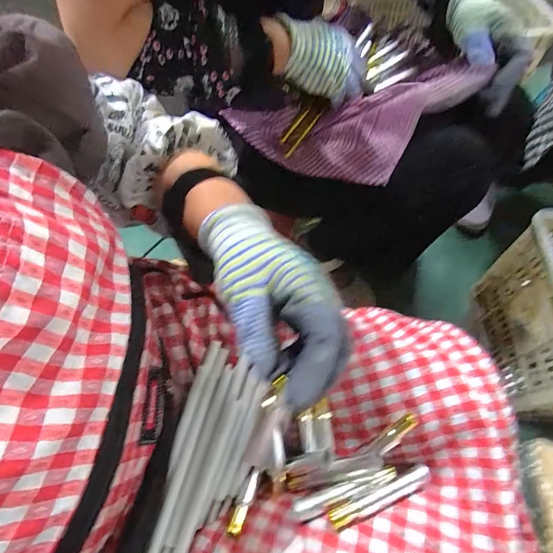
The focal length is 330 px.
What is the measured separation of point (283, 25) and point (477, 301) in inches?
25.86

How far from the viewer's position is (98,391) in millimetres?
192

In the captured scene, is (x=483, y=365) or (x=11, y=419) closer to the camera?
(x=11, y=419)

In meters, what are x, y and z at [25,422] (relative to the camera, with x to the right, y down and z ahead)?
(-0.117, 0.069, 0.163)

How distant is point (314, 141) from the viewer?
444 millimetres

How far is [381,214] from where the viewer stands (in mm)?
508

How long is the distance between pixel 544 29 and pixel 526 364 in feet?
2.550

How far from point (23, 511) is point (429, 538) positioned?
25.3 cm

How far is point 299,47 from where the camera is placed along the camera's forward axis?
15.32 inches

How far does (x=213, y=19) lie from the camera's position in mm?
351

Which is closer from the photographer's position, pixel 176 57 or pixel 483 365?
pixel 483 365

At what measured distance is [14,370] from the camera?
0.527ft

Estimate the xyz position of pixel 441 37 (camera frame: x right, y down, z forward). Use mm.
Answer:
(257, -371, 480)

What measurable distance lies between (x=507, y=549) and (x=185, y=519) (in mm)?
236

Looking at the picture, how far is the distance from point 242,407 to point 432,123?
16.37 inches

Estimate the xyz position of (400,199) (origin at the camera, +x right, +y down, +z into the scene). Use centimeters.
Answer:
(18.6, -11.4, 46.8)

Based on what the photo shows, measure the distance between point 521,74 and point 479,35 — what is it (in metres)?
0.068

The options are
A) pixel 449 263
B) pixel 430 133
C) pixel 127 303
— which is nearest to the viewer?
pixel 127 303

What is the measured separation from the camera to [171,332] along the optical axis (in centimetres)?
31.9

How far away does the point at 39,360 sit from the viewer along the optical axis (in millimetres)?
169

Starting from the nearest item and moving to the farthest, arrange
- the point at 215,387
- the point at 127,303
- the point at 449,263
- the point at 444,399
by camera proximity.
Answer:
1. the point at 127,303
2. the point at 444,399
3. the point at 215,387
4. the point at 449,263

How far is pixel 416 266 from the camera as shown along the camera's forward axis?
71.7 cm

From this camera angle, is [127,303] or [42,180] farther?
[127,303]
